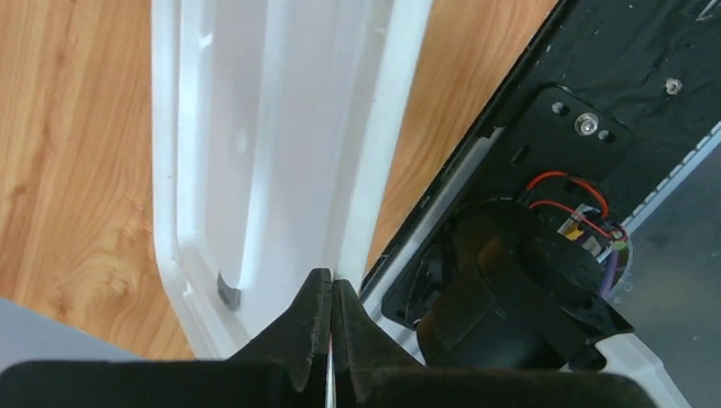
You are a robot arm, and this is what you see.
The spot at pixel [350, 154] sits 13.9 centimetres from the camera.
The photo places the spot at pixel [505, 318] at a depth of 20.7 centimetres.
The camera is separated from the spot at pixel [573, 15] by 28.0 centimetres.
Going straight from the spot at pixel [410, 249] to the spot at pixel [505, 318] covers 14.6 centimetres.
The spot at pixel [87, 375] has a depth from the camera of 3.1 centimetres.
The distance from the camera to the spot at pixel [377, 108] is 13.0 centimetres.
